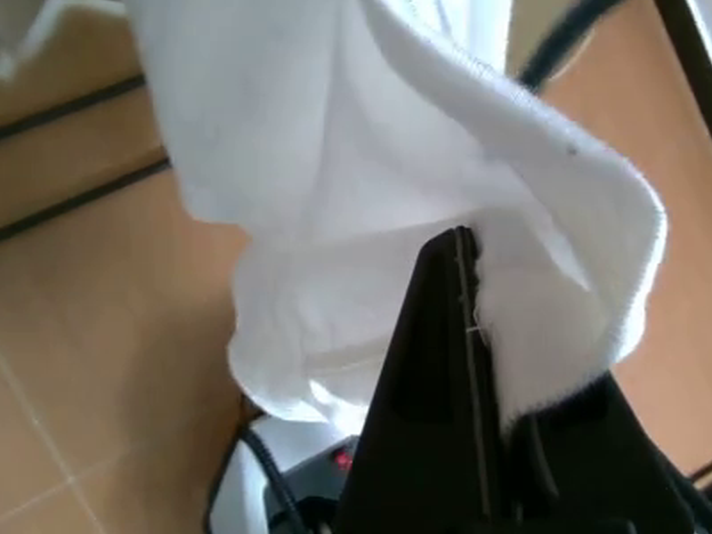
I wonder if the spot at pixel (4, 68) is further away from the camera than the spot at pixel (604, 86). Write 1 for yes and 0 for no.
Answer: 0
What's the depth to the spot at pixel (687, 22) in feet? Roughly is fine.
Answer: about 5 feet
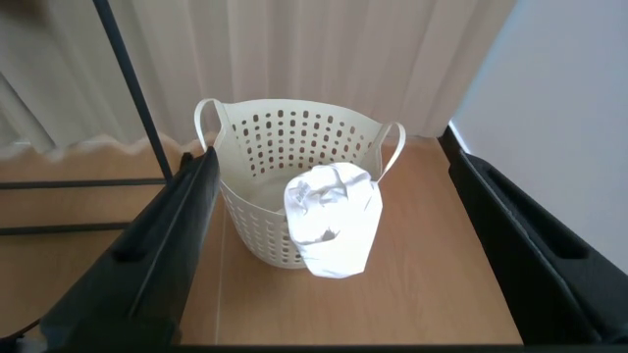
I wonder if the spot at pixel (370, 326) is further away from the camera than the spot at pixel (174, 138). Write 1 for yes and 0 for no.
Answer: 0
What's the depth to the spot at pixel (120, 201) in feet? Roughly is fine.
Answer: about 3 feet
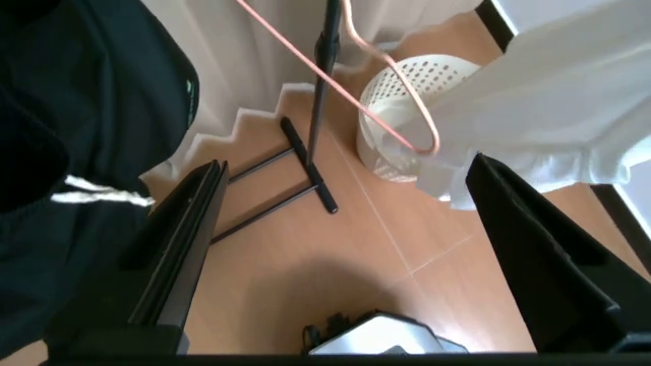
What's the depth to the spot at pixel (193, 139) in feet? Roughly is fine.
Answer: about 4 feet
